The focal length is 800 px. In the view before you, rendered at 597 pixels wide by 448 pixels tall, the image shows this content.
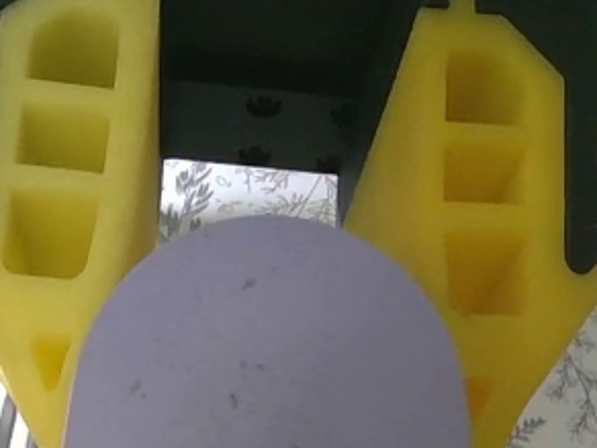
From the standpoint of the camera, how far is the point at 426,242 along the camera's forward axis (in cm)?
9.6

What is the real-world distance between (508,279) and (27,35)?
0.218 feet

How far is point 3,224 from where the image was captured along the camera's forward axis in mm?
90

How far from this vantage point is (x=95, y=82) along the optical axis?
0.344ft

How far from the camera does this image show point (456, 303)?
105mm

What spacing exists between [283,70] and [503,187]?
0.049 metres

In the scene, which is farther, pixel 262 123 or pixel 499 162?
pixel 262 123

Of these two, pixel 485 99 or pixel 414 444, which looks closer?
pixel 414 444

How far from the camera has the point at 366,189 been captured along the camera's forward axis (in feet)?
0.389

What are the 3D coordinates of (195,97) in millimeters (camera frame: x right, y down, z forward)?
(-18, -22, 139)

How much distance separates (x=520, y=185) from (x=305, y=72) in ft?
0.164

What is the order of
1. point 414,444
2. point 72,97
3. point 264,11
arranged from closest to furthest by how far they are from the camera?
point 414,444 → point 72,97 → point 264,11

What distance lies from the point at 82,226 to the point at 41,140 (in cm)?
1.2

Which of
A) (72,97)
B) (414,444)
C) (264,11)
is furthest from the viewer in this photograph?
(264,11)

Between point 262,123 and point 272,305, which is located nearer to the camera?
point 272,305

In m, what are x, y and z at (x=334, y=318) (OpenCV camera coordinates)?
(0.003, 0.009, 0.079)

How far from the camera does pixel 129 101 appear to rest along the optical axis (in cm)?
9.6

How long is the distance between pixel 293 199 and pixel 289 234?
409 mm

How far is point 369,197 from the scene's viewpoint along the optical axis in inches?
4.65

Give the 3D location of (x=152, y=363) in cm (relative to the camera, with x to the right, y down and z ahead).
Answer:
(-1.4, 1.3, 7.6)

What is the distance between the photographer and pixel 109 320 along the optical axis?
0.258ft

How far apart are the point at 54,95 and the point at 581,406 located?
357 millimetres

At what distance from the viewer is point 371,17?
12.9cm
